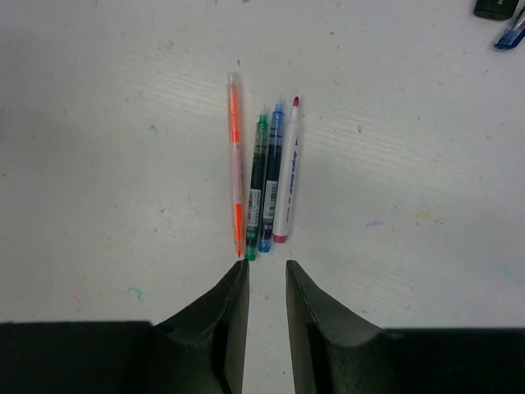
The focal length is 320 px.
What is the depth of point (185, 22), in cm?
25.0
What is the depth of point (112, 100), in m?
0.269
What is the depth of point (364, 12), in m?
0.229
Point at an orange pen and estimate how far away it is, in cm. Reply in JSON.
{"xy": [236, 176], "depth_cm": 25.2}
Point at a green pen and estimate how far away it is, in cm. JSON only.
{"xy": [257, 192], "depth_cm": 25.1}
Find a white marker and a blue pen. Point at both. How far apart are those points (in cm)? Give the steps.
White marker: at (288, 176), depth ≈ 24.5 cm
Blue pen: at (272, 185), depth ≈ 24.8 cm
Offset across the image ≈ 1.4 cm
Depth offset = 24.8 − 24.5 = 0.3 cm
Distance = √(offset across the image² + depth offset²) = √(1.4² + 0.3²) = 1.4 cm
